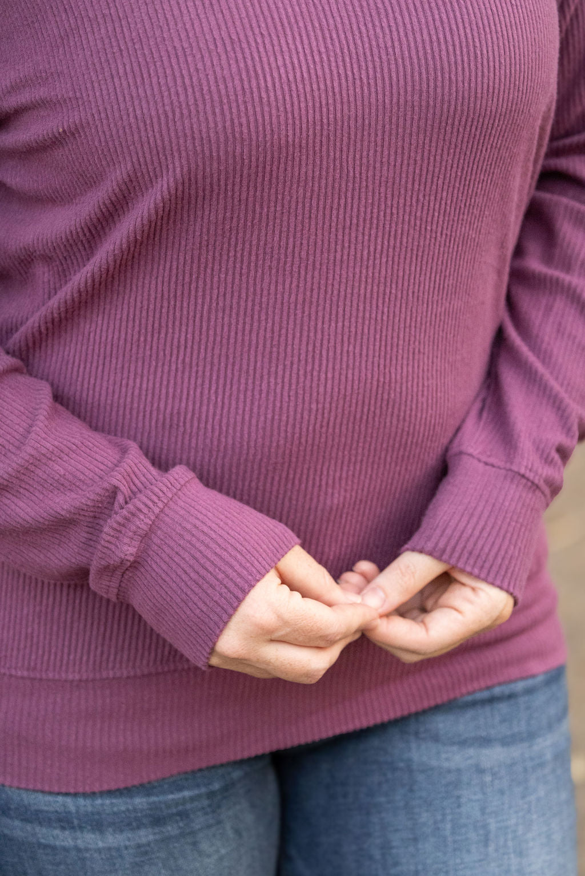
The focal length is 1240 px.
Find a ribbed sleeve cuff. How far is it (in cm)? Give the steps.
Pixel: (198, 562)
Opposite edges: (154, 629), (237, 501)
Size in the image = sqrt((237 - 154)^2 + (629 - 501)^2) = 153 px
Physical size ≈ 9.0 cm
Distance = focal length * physical size / size in the image = 1240 * 9.0 / 153 = 72.9 cm
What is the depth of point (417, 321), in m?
0.793
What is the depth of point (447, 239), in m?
0.788
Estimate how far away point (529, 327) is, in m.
0.886
